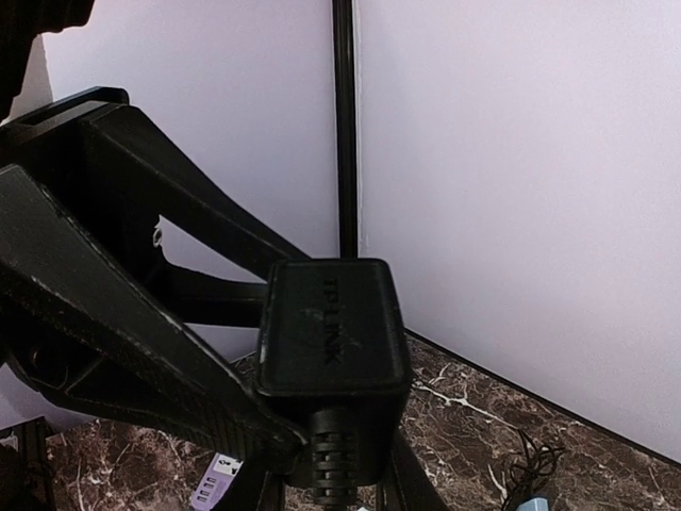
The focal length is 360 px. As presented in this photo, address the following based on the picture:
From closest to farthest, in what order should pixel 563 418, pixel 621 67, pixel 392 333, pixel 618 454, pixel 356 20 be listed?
pixel 392 333
pixel 621 67
pixel 618 454
pixel 563 418
pixel 356 20

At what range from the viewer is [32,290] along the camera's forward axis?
0.144 feet

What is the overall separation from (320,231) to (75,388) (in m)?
0.724

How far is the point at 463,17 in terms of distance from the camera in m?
0.469

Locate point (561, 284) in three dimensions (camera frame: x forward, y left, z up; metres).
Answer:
(0.479, -0.351, -0.043)

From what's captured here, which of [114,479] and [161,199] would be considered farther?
[114,479]

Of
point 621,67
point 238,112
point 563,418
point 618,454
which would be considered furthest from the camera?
point 238,112

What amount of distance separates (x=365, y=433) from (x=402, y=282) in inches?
27.52

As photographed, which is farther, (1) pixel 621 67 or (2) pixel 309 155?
(2) pixel 309 155

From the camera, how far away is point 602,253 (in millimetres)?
417

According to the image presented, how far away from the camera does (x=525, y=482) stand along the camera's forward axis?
0.345 metres

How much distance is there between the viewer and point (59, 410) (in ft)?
1.617

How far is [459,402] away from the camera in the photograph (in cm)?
53.6

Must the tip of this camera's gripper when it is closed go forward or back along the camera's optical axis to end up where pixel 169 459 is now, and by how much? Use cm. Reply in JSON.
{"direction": "forward", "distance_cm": 34.7}

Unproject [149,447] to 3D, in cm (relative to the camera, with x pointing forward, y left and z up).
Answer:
(45.6, 27.5, -29.0)

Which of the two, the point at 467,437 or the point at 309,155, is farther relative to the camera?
the point at 309,155

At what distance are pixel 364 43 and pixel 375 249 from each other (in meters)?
0.437

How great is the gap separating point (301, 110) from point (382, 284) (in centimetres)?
66.8

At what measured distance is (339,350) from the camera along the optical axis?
2.41 inches

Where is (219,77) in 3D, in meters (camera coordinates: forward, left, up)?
(0.542, 0.186, 0.300)

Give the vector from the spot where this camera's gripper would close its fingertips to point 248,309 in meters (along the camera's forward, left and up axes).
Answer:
(0.012, 0.025, 0.036)

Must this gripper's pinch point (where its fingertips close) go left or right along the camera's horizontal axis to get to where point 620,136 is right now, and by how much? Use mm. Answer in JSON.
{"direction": "right", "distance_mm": 380}

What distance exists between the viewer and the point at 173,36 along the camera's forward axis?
0.466m

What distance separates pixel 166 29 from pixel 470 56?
48.0 centimetres

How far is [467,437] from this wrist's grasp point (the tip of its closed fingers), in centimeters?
47.9

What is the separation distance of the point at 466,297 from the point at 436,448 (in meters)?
0.279

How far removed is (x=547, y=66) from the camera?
40.2cm
